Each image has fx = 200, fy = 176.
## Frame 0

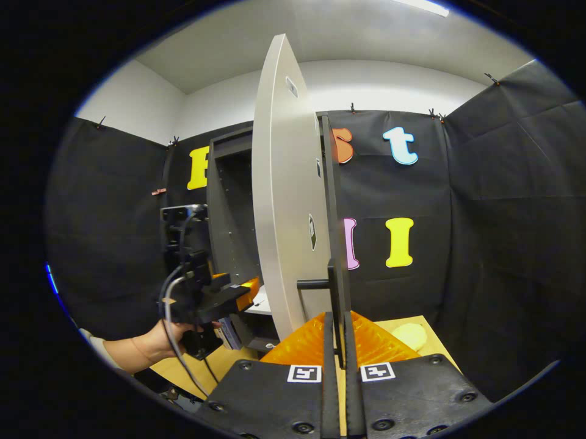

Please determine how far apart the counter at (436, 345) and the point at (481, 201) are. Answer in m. about 0.734m
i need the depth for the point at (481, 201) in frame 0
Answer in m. about 0.559m
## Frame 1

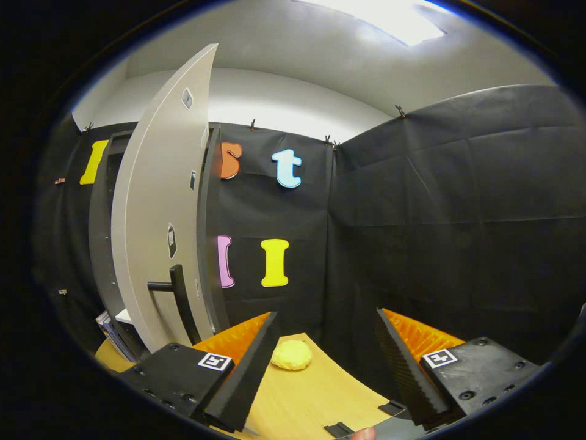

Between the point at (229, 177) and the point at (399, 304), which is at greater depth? the point at (229, 177)
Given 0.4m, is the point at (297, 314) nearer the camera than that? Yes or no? no
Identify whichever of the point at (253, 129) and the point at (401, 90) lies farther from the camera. the point at (401, 90)
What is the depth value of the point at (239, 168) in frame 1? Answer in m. about 0.967m
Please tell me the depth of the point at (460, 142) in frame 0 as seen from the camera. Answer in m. about 0.650m
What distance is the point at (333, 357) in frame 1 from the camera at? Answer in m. about 0.962m
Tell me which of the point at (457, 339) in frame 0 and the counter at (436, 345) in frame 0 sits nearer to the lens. the counter at (436, 345) in frame 0
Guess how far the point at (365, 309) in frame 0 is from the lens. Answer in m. about 0.924m
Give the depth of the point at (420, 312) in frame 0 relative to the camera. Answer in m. about 0.846m
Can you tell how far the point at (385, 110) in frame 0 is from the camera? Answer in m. about 0.878m
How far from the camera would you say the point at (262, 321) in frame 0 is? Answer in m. about 0.604m
